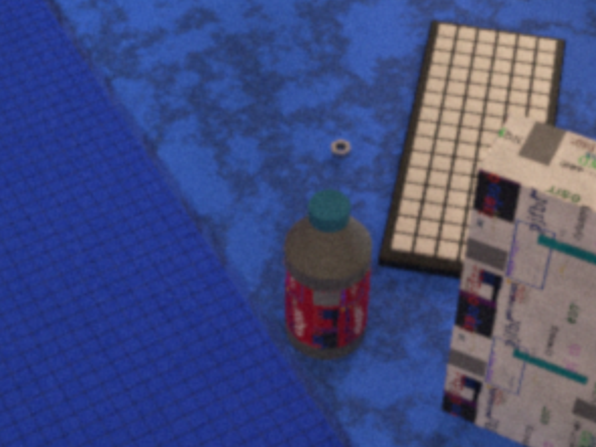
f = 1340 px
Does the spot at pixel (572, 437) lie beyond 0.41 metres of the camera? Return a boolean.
true
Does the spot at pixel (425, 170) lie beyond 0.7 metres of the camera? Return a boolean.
true
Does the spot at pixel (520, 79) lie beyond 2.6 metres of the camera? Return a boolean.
false
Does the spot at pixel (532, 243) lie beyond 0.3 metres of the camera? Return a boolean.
true
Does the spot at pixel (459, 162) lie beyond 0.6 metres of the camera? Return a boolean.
true
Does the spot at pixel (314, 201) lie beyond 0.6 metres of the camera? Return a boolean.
true
